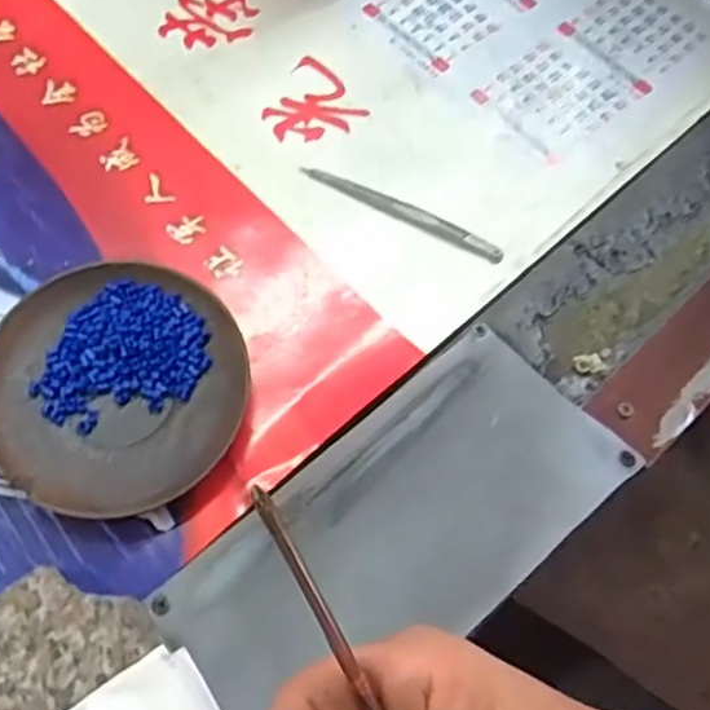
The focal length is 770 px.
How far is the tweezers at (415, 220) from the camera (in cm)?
37.9
